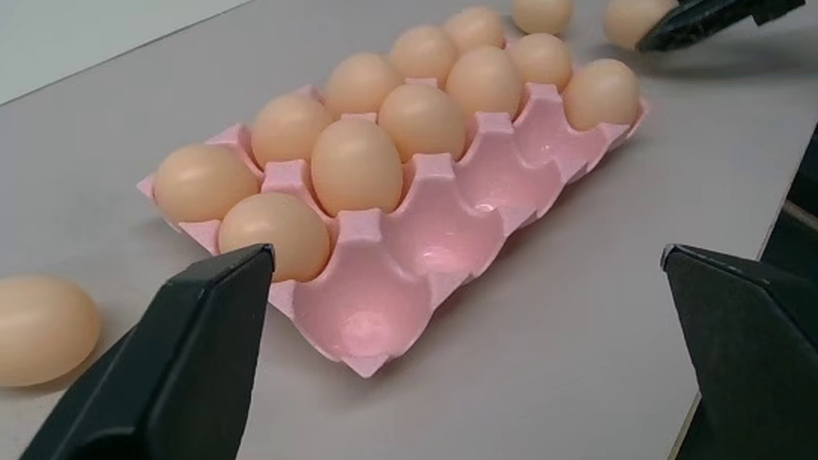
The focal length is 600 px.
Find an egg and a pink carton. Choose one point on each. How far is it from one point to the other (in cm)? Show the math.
Egg: pixel (20, 331), depth ≈ 19.2 cm
Pink carton: pixel (399, 263), depth ≈ 23.3 cm
Difference across the image ≈ 12.5 cm
Depth difference = 23.3 - 19.2 = 4.1 cm
Distance = sqrt(difference across the image^2 + depth difference^2) = sqrt(12.5^2 + 4.1^2) = 13.2 cm
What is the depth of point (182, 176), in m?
0.232
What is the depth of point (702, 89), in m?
0.377
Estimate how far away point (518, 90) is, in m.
0.297
